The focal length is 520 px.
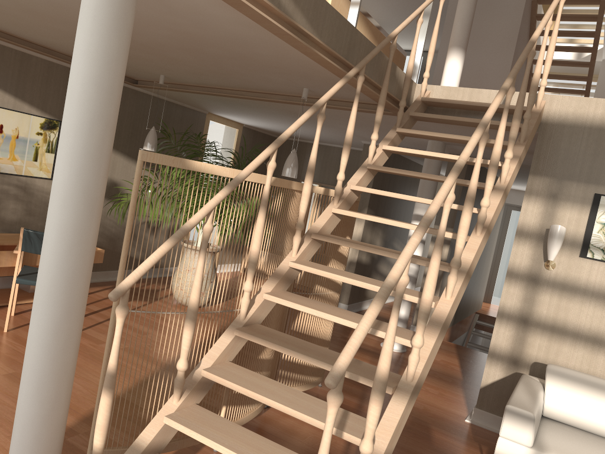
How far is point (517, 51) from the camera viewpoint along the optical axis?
25.9ft

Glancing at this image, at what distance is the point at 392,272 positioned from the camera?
5.95 feet

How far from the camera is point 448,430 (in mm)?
4033

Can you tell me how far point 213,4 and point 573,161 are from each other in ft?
9.53

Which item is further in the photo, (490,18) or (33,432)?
(490,18)

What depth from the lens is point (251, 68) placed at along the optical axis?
427 centimetres

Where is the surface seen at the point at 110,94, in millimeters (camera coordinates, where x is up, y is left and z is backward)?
(516, 750, -2049)

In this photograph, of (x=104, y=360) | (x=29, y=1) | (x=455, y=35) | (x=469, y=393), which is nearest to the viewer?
(x=104, y=360)

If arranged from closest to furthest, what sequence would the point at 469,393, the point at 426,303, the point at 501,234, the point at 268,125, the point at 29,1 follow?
the point at 426,303 < the point at 29,1 < the point at 469,393 < the point at 268,125 < the point at 501,234

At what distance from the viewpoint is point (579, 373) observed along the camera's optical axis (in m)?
3.59

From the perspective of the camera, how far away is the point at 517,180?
27.9 ft

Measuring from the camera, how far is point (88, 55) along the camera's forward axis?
1990mm

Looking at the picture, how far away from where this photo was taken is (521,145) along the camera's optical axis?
3.67 m

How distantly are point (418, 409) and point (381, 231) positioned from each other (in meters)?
3.85

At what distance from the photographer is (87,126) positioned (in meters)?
2.02

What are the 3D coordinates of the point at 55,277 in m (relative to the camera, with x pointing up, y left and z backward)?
(-0.20, 0.97, -2.06)

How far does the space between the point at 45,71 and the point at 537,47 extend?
7338 mm

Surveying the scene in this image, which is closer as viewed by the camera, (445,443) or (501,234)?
(445,443)

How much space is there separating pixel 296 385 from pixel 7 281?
134 inches

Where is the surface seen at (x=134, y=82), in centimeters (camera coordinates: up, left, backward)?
(171, 199, -620)

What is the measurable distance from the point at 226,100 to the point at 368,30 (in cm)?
178

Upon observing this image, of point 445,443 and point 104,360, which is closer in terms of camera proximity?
point 104,360

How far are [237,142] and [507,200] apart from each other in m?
5.86
